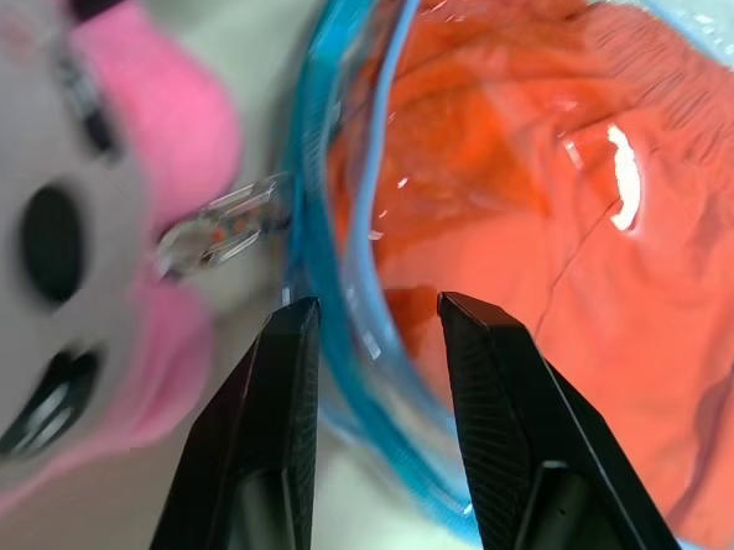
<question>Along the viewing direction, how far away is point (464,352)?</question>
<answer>8.4 cm.</answer>
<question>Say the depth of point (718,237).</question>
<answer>15.9 cm.</answer>
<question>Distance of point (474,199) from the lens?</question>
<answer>12.1 cm.</answer>
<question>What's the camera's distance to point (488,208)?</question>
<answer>12.1 cm.</answer>
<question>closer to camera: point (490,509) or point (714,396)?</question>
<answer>Point (490,509).</answer>
